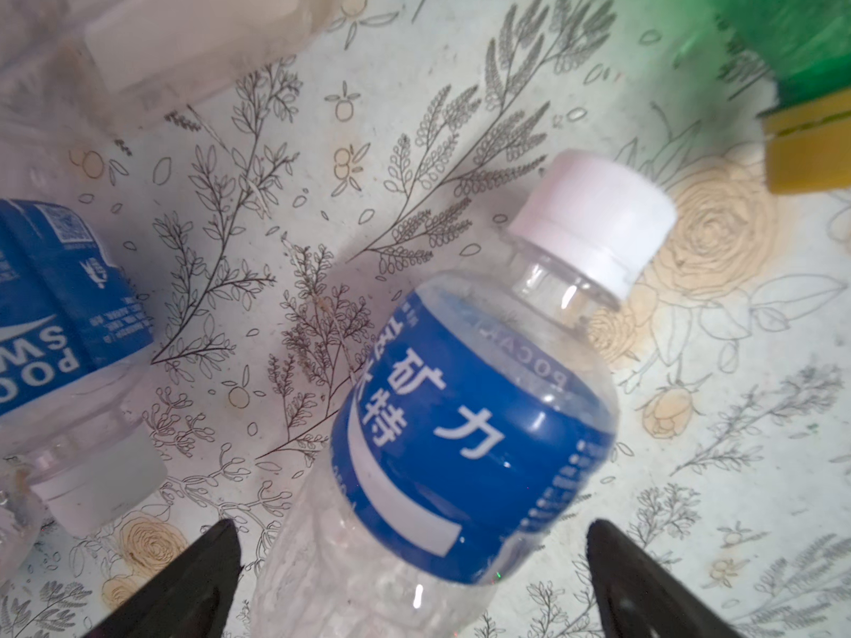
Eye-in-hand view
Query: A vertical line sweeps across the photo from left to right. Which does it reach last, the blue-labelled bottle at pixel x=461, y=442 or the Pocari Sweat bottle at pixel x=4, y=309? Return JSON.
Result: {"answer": "the blue-labelled bottle"}
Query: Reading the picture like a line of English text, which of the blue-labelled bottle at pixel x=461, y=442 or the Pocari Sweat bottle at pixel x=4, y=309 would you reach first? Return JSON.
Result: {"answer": "the Pocari Sweat bottle"}
